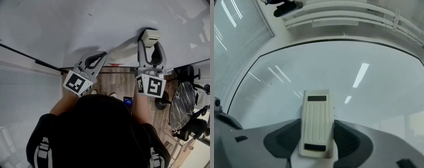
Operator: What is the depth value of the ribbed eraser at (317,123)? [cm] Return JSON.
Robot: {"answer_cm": 8.7}
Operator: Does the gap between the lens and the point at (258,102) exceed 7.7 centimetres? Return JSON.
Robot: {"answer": true}
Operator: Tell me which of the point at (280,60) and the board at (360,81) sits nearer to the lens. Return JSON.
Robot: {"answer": "board at (360,81)"}
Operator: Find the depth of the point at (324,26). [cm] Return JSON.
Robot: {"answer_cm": 115.3}
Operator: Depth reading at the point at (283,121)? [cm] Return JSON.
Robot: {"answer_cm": 12.3}
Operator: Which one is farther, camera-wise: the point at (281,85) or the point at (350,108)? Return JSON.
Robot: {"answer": "point at (281,85)"}
